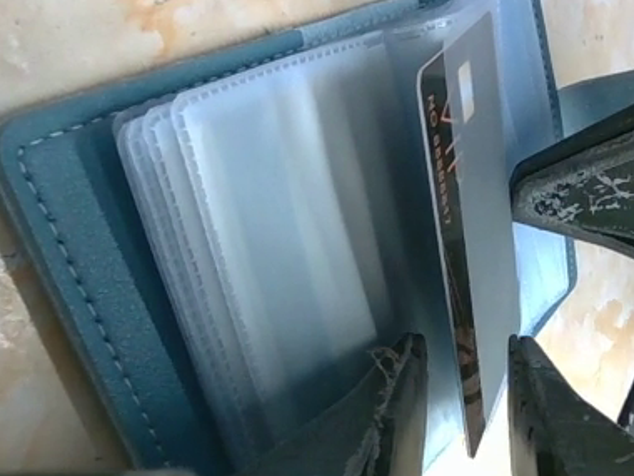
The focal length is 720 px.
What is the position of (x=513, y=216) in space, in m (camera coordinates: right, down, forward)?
(0.051, -0.006, 0.181)

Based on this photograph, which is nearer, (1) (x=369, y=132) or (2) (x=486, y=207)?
(1) (x=369, y=132)

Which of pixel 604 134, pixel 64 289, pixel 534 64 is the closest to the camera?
pixel 64 289

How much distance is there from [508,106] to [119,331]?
0.12 m

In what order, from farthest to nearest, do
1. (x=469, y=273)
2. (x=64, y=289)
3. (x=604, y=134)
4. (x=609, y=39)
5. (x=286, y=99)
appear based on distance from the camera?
(x=609, y=39), (x=604, y=134), (x=469, y=273), (x=286, y=99), (x=64, y=289)

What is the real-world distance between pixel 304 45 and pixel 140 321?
0.06m

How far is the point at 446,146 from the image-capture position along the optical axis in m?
0.13

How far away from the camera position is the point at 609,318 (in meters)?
0.27

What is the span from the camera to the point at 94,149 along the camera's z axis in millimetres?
104

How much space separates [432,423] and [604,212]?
0.225 feet

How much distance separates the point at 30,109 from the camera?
4.04 inches

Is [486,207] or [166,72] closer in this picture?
[166,72]

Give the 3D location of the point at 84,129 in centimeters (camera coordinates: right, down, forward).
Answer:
(-3.0, -1.4, 10.3)

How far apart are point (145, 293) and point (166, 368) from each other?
12 millimetres

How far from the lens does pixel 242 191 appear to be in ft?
0.38

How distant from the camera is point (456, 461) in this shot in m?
0.18

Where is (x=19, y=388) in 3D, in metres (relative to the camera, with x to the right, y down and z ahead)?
(-0.038, 0.020, 0.102)

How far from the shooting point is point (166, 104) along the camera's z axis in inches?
4.10

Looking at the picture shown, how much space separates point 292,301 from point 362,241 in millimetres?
21

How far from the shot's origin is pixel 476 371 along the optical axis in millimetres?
157

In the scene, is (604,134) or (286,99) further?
(604,134)

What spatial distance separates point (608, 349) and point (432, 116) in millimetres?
180

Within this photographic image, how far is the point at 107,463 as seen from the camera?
0.363ft
